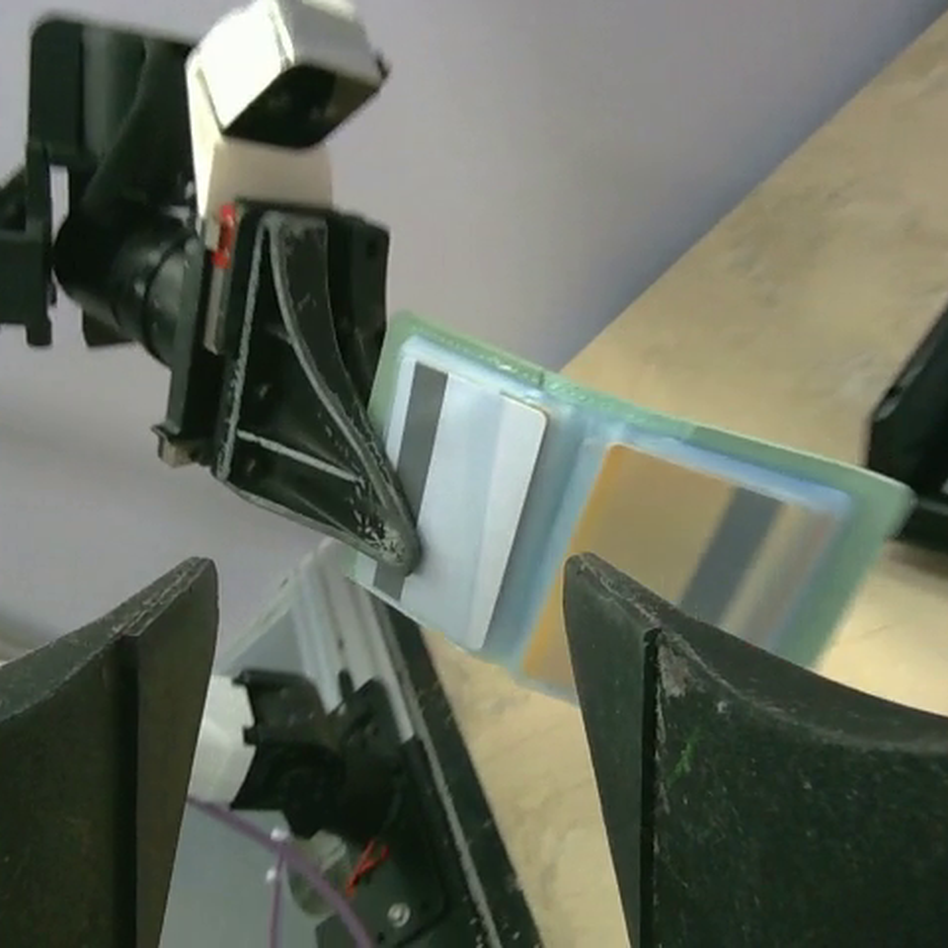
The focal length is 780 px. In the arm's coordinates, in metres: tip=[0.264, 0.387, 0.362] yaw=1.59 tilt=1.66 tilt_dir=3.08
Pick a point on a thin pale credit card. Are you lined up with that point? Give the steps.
Thin pale credit card: pixel (463, 443)
Spot straight below the gripper: (927, 946)
Offset right in the picture ≈ -0.012 m
Offset up in the picture ≈ 0.084 m
Picture right, in the arm's axes = (cos(yaw), sin(yaw)) = (cos(1.59), sin(1.59)) = (-0.019, 1.000)
Picture up, in the arm's axes = (-sin(yaw), cos(yaw)) = (-1.000, -0.019)
Move = offset right × picture right + offset up × picture up = -0.012 × (-0.019, 1.000) + 0.084 × (-1.000, -0.019) = (-0.084, -0.014) m
Goal = tip + move = (0.264, 0.387) + (-0.084, -0.014) = (0.180, 0.373) m
Length of the move = √((-0.084)² + (-0.014)²) = 0.085 m
Lined up (within 0.02 m)? 0.085 ≥ 0.02, so no
